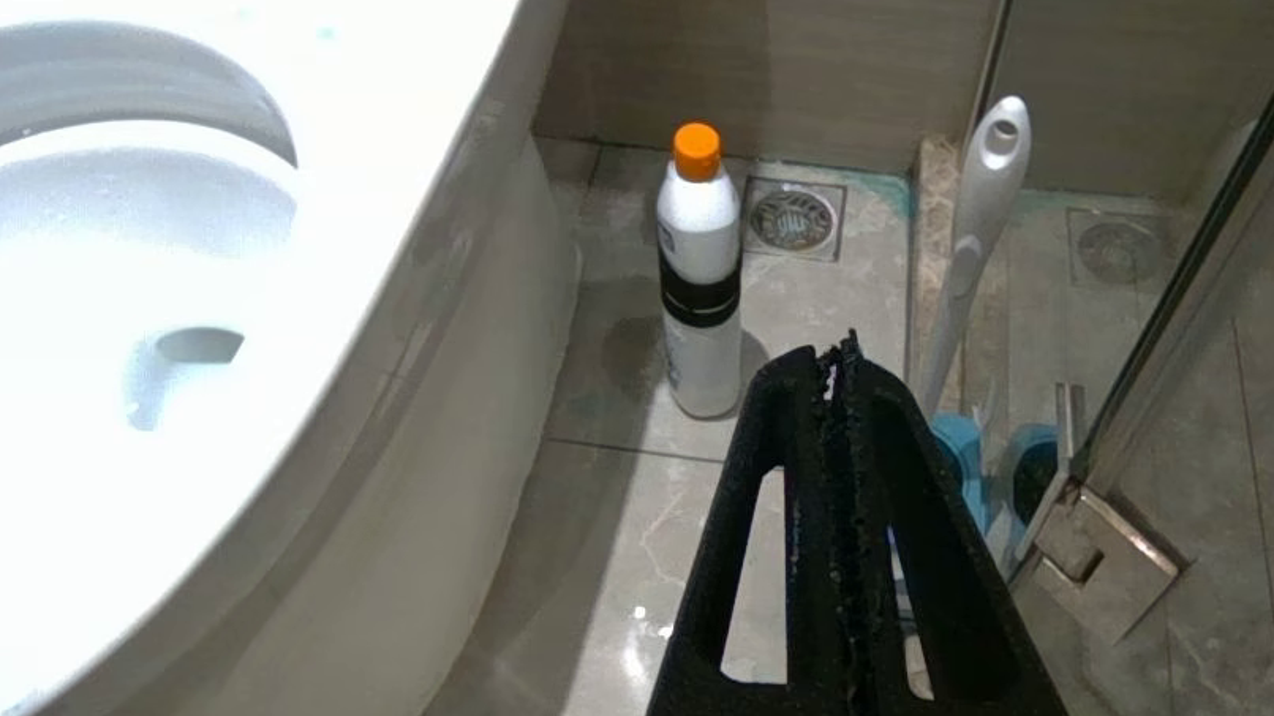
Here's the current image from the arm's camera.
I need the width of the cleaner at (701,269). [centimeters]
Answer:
6 cm
